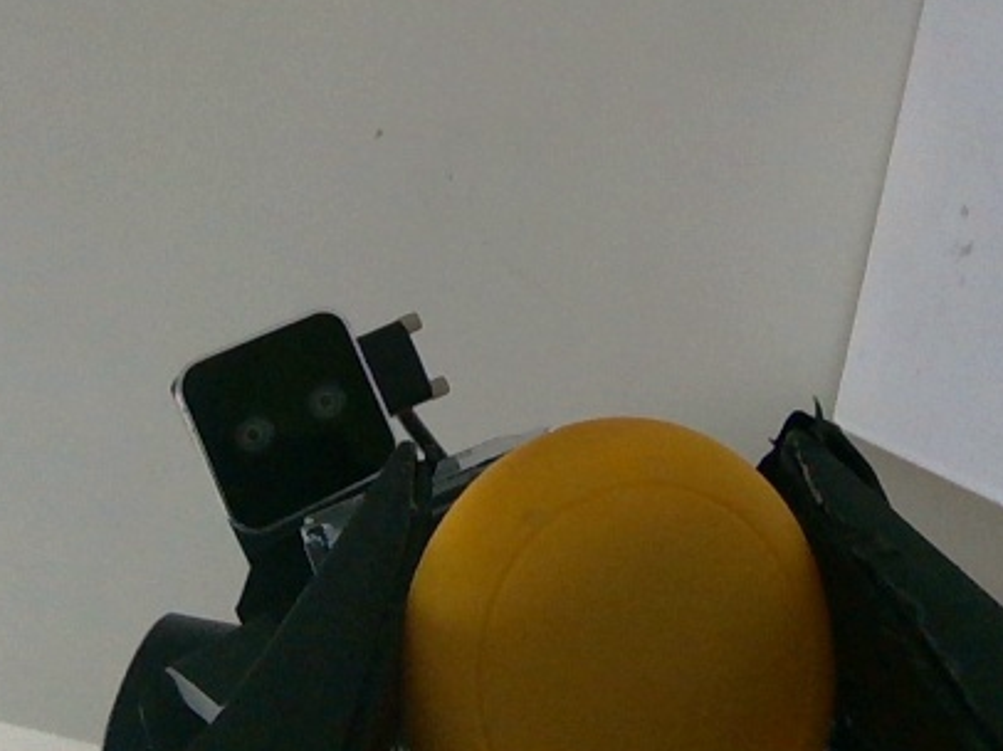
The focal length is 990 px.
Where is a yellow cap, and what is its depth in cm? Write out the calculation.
Pixel: (621, 646)
Endpoints: (408, 618), (826, 618)
Apparent size = 826 − 408 = 418 px
Actual size ≈ 3.4 cm
Distance = focal length × actual size ÷ apparent size = 990 × 3.4 ÷ 418 = 8.1 cm
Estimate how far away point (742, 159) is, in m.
0.824
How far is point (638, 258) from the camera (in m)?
0.824
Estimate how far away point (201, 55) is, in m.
0.821
